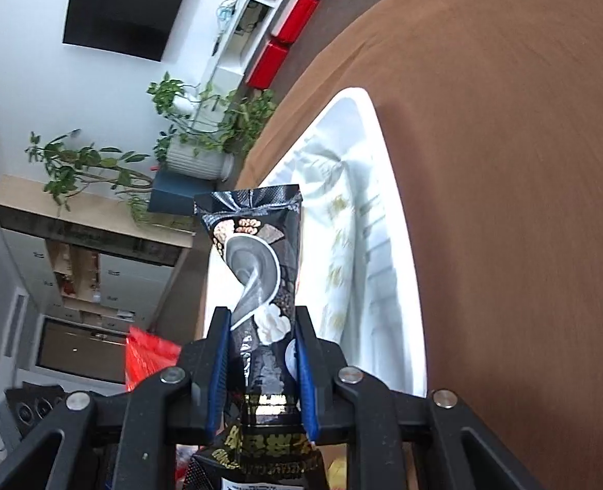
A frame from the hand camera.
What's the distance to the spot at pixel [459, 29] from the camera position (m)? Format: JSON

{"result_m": 0.120}

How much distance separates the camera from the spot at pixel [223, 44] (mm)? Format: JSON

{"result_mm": 1512}

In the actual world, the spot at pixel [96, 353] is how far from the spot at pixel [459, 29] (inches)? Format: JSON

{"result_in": 215.9}

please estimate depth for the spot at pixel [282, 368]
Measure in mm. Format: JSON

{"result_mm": 93}

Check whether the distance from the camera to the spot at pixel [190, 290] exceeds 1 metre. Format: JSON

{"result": true}

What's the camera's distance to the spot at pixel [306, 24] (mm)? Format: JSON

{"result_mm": 1495}

